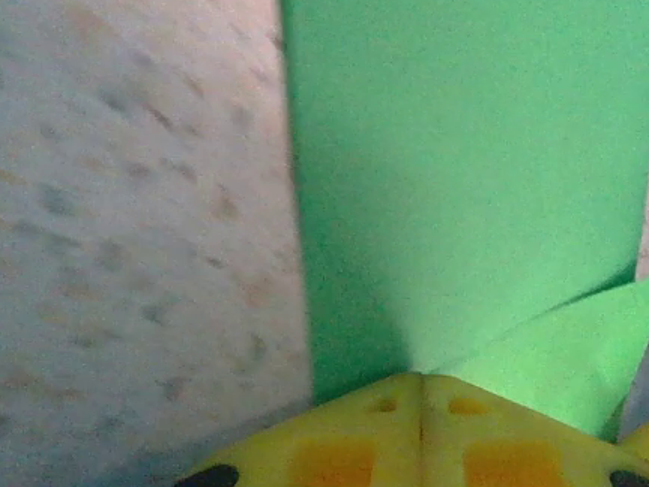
To line the gripper up with the long strip at (x=473, y=104), it should move one centimetre right and four centimetres up.
